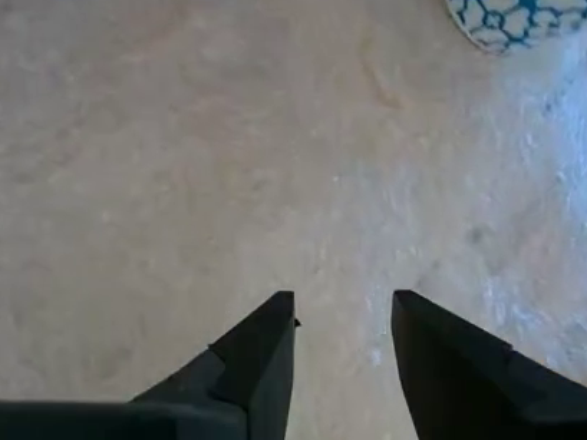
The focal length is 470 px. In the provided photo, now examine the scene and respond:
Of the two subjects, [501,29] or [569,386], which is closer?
[569,386]

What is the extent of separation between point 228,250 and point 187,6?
8.8cm

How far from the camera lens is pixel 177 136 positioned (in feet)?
0.517

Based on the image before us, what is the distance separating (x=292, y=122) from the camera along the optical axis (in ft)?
0.586

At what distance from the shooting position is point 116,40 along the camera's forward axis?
0.498 feet

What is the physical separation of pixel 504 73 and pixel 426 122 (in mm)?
66

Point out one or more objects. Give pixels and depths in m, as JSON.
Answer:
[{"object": "wrap sheet", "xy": [111, 168], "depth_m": 0.146}]

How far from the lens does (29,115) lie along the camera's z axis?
13.6 centimetres

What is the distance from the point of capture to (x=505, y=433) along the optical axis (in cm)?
5.3

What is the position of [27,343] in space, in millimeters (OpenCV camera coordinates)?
(-74, 35, 127)

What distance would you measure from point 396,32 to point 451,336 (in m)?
0.173

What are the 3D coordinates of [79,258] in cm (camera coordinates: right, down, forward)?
(-6.4, 1.2, 13.7)

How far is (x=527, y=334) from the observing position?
222mm

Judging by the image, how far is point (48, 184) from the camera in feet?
0.445

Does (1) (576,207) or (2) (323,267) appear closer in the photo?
(2) (323,267)

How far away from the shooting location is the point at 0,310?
125 millimetres

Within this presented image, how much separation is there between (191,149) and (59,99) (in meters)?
0.043

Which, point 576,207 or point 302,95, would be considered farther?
point 576,207
